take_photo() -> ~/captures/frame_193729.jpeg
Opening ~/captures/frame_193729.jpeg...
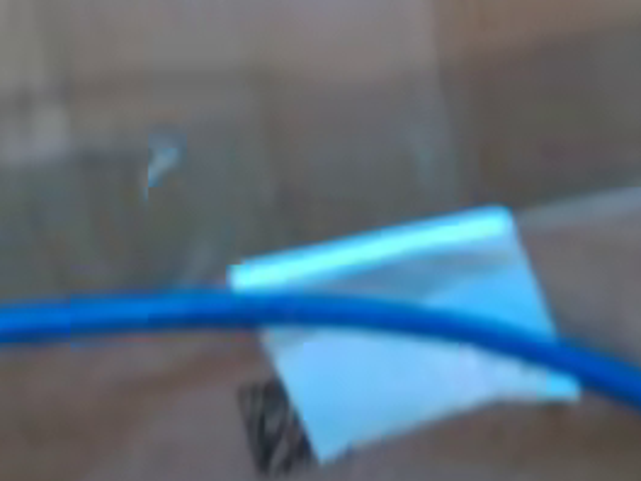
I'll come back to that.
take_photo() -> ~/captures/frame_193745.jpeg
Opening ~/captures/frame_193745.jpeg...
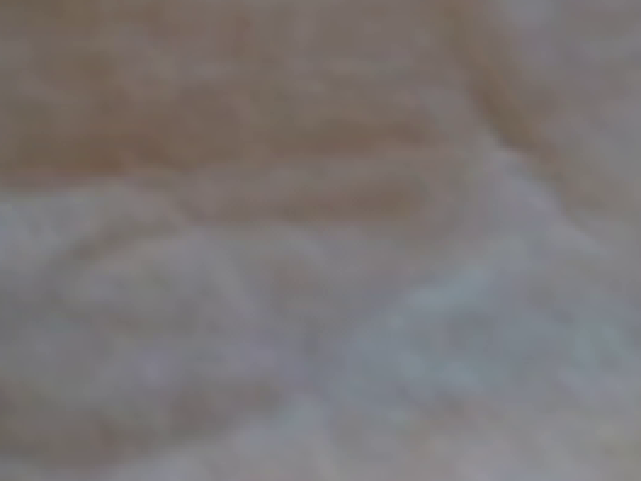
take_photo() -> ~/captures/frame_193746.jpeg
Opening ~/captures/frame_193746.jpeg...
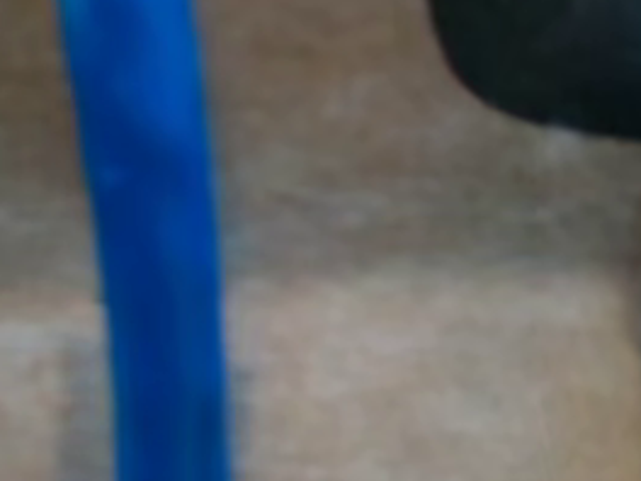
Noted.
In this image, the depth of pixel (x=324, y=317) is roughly 107 millimetres.
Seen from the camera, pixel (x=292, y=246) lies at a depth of 104 millimetres.
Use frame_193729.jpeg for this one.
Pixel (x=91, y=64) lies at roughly 331 millimetres from the camera.
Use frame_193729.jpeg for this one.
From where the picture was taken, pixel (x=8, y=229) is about 348 millimetres away.
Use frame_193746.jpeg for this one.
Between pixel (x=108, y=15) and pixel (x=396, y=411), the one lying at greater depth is pixel (x=396, y=411).
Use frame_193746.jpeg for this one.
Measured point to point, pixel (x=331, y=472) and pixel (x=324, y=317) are 12 millimetres apart.
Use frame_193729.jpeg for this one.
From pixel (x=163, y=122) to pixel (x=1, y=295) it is 60 millimetres.
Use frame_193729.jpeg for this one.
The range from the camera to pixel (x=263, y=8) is 329 millimetres.
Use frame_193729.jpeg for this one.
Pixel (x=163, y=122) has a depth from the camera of 339 millimetres.
